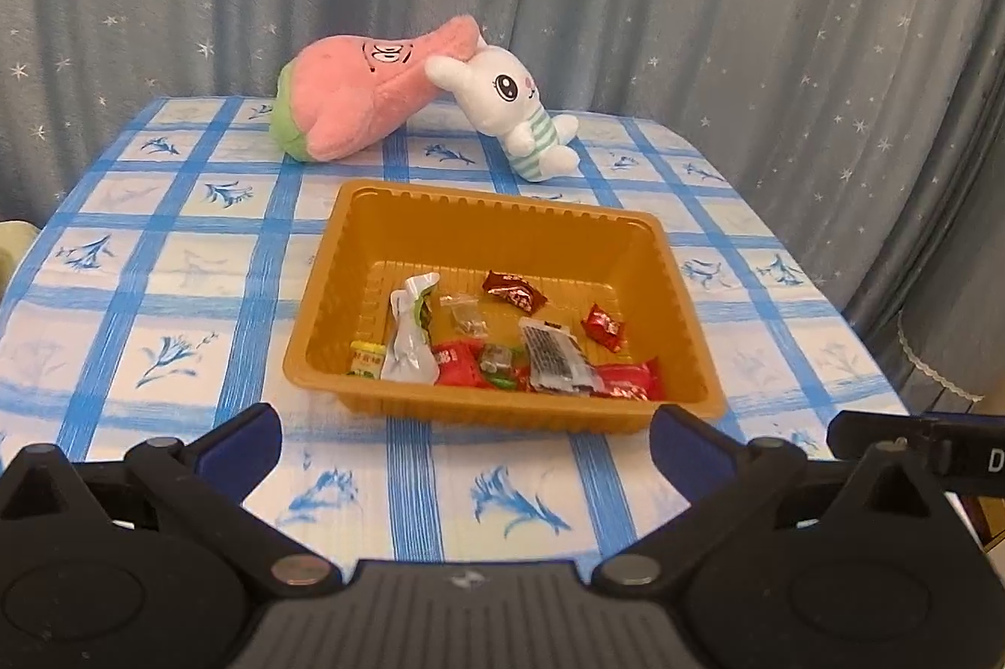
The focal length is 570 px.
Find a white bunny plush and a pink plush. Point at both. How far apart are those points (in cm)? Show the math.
White bunny plush: pixel (492, 88), depth ≈ 55.2 cm
Pink plush: pixel (345, 91), depth ≈ 54.4 cm
Difference across the image ≈ 14.9 cm
Depth difference = 55.2 - 54.4 = 0.8 cm
Total distance = sqrt(difference across the image^2 + depth difference^2) = sqrt(14.9^2 + 0.8^2) = 14.9 cm
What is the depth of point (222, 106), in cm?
70.9
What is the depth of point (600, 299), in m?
0.485
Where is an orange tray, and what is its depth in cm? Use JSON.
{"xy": [388, 232], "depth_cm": 47.2}
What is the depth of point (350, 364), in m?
0.394
